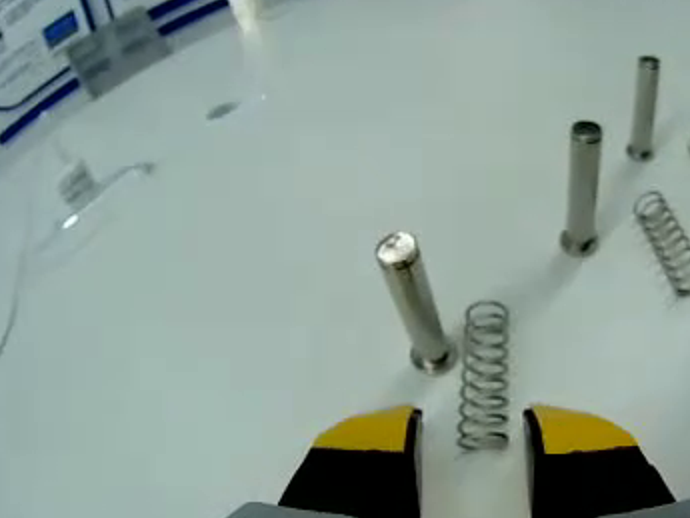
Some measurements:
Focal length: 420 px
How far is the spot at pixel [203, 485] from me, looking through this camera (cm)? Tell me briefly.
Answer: The spot at pixel [203, 485] sits about 14.2 cm away.
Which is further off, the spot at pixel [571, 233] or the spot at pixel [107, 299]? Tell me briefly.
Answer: It would be the spot at pixel [107, 299].
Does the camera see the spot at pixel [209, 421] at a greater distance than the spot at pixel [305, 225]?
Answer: No
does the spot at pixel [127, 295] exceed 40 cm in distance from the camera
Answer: No
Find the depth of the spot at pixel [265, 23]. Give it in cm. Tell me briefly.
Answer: It's roughly 74.8 cm from the lens.
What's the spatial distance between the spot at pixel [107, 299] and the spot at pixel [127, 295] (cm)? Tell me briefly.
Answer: It's about 2.0 cm.
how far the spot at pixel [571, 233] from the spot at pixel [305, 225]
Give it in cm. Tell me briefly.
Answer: Approximately 13.7 cm.
